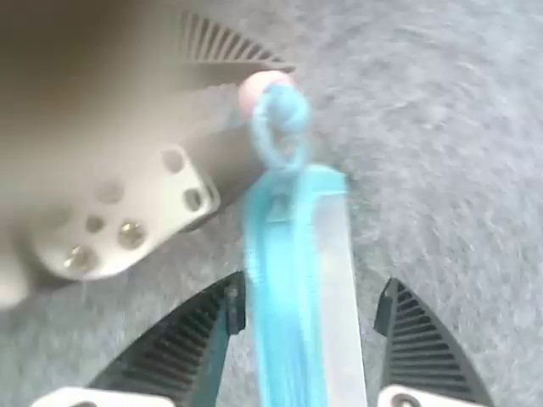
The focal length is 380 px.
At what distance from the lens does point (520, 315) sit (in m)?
0.24

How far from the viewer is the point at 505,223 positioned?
0.24 metres

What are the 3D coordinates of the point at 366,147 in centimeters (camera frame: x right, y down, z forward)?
(5.2, -3.4, 23.0)

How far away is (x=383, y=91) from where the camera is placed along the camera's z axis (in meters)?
0.23

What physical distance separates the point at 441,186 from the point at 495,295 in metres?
0.07

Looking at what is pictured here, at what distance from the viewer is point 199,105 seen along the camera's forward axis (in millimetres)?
216

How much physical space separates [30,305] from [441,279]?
0.24 meters

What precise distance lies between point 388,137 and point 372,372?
0.14 meters

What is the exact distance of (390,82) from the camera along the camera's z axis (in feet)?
0.77

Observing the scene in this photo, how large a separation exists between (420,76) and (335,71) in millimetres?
52

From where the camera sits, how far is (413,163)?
235 mm

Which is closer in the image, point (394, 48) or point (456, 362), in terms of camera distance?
point (456, 362)

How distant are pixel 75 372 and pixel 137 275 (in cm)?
6.4

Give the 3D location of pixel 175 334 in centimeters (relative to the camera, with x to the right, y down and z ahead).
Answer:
(-2.4, 3.0, 8.8)

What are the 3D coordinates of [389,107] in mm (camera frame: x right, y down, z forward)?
(66, -59, 232)

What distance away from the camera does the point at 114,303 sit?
0.708 feet

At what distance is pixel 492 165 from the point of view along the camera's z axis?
0.781 ft

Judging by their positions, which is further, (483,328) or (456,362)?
(483,328)

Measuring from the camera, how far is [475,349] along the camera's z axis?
0.24 metres
